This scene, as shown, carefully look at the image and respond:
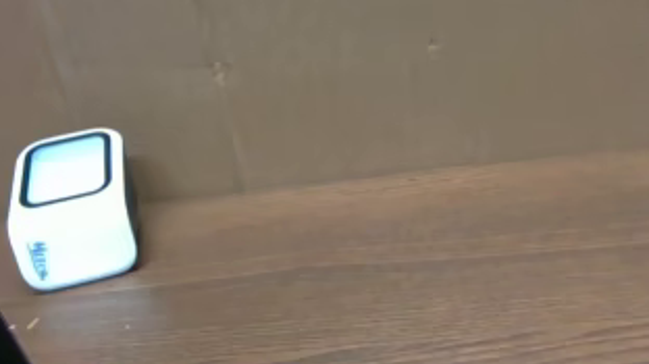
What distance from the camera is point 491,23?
1.877ft

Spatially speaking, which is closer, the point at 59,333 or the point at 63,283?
the point at 59,333

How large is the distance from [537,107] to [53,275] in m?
0.431

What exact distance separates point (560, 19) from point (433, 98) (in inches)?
4.96

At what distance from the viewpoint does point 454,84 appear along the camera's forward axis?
598 mm

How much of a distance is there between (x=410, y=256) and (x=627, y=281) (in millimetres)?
150

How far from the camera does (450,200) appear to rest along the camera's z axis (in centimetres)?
57.0

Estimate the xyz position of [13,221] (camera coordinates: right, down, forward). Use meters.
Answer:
(-0.237, 0.031, 0.527)

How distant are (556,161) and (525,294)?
214 mm

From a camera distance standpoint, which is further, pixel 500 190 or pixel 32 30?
pixel 32 30

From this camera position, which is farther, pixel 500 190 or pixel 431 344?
pixel 500 190

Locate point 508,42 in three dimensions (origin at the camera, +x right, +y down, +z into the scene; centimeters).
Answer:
(15.9, -12.0, 57.7)

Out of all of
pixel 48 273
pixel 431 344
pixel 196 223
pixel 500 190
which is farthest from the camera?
pixel 196 223

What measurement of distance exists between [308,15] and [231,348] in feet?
0.974

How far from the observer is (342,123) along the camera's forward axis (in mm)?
625

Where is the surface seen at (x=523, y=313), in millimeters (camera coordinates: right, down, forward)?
(123, 81, 410)

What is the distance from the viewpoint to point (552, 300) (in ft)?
1.366

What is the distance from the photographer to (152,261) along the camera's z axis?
0.562 m

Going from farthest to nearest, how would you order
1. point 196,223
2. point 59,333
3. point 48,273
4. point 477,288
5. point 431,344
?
point 196,223 → point 48,273 → point 59,333 → point 477,288 → point 431,344

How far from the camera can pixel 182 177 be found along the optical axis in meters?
0.667

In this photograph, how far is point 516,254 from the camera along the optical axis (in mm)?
472

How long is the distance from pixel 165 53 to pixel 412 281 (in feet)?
1.026

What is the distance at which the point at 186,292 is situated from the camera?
50.6 centimetres
